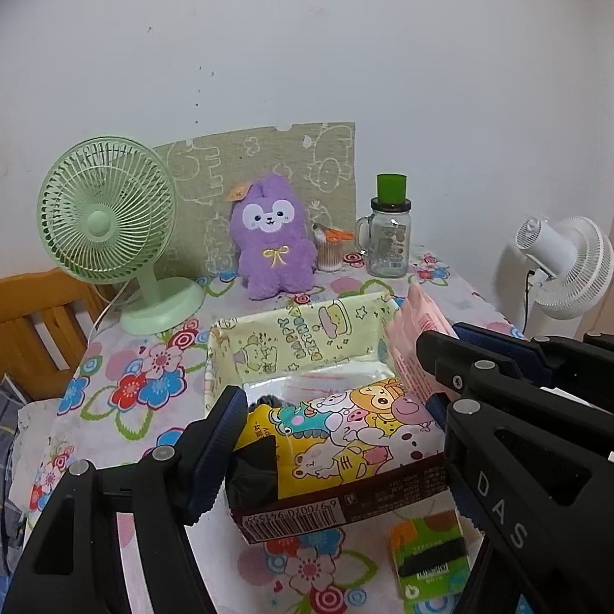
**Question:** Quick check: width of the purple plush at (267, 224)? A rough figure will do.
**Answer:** around 5 inches

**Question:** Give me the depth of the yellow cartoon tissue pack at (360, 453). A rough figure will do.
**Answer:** around 3 inches

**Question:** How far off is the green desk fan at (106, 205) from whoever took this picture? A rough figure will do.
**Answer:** around 12 inches

